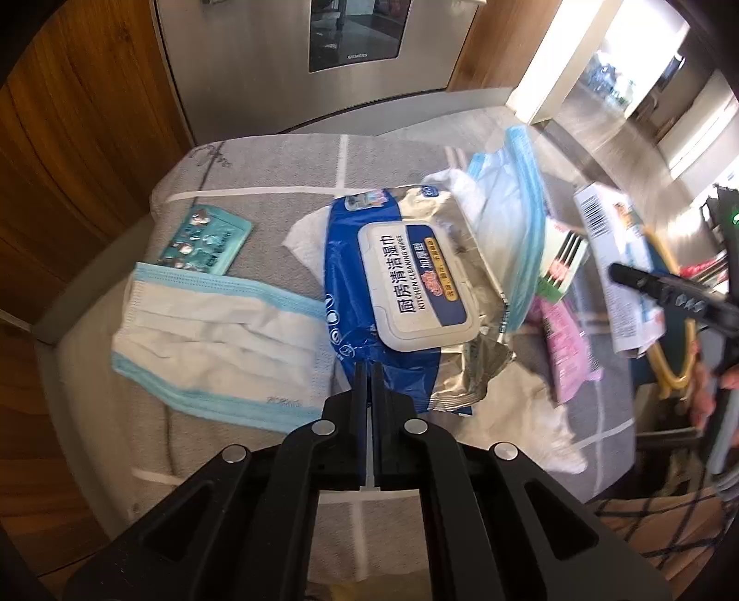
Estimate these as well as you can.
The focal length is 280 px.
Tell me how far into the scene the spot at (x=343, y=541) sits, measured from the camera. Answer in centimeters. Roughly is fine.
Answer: Roughly 14 cm from the viewpoint.
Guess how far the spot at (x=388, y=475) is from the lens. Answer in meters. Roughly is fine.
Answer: Somewhere near 0.06 m.
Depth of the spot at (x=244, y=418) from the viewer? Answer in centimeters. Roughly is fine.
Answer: About 17 cm from the camera.
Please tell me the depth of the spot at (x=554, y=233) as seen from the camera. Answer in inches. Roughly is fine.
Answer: Depth: 8 in.
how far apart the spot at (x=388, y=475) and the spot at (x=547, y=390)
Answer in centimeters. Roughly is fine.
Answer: roughly 18 cm
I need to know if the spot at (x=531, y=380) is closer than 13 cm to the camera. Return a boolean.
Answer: false
